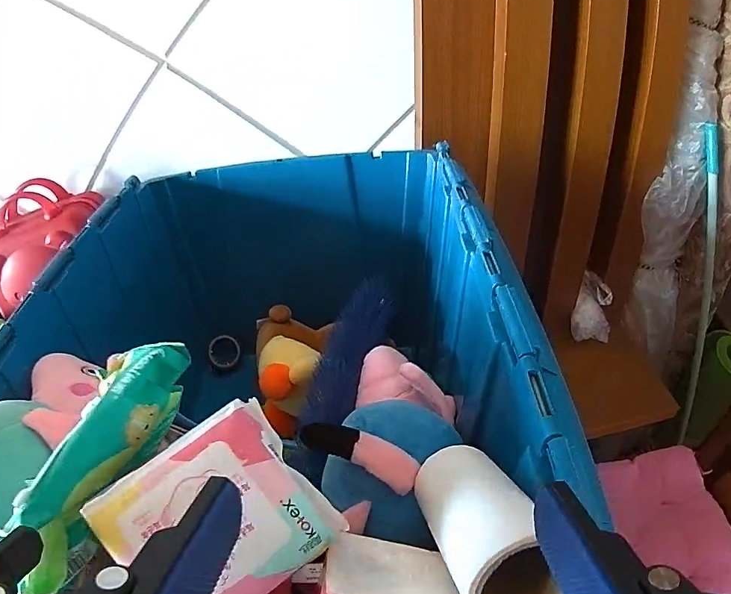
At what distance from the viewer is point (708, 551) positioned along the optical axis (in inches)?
23.66

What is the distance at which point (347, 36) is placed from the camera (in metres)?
0.723

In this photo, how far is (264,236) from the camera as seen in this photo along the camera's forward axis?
1.940 feet

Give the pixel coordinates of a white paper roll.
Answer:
(490,529)

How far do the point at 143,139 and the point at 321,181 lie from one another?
45.9cm

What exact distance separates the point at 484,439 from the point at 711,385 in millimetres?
1020

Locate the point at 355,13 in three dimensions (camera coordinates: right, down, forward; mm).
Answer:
(-21, -502, 697)

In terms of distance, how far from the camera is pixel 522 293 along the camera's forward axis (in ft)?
0.917

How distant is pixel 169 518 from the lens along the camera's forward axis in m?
0.146

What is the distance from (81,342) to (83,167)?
1.891 feet

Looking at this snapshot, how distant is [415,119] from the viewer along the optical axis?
0.761m

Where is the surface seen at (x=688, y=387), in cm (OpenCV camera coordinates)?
(84.4, 20.7, 96.7)

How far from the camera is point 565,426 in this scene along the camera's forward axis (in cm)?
19.3

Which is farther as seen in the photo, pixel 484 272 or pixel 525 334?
pixel 484 272

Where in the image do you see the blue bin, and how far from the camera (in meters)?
(483, 275), 0.308 meters

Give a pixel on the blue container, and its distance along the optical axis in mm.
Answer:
(266,231), 587 mm

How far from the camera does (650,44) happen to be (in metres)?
0.607

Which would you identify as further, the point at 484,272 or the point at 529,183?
the point at 529,183

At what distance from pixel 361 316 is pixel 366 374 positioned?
0.408 ft

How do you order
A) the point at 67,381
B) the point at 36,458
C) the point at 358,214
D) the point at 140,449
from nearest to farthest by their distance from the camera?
1. the point at 140,449
2. the point at 36,458
3. the point at 67,381
4. the point at 358,214
